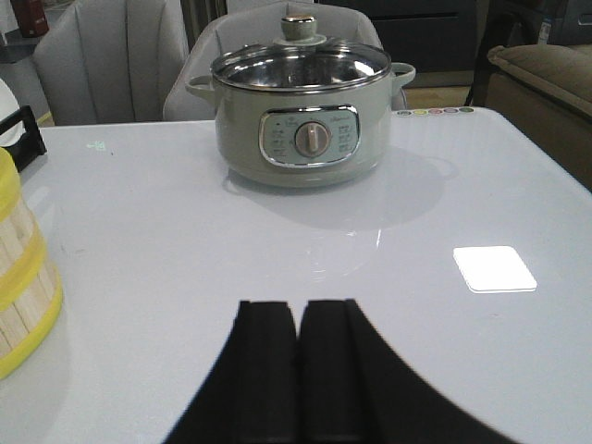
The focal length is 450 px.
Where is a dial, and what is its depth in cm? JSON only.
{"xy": [313, 138], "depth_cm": 52.7}
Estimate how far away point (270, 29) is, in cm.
95.8
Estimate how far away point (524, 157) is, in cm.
66.4
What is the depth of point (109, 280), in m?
0.463
